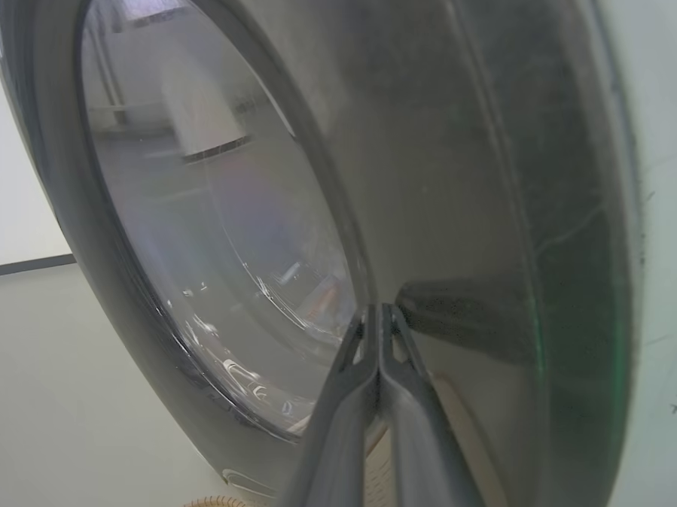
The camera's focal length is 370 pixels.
Q1. Estimate the real-world distance between the surface at [31, 315] and the surface at [8, 157]. Round it.
A1. 0.57 m

Q2. If I'm looking through this camera, how far away is the surface at [136, 455]? Round it.
A2. 0.62 m

Q3. Quick one: depth of the surface at [31, 315]? Round it.
A3. 1.12 m

Q4. Checking: how far is the surface at [86, 420] from my camera right now? Round it.
A4. 0.71 m

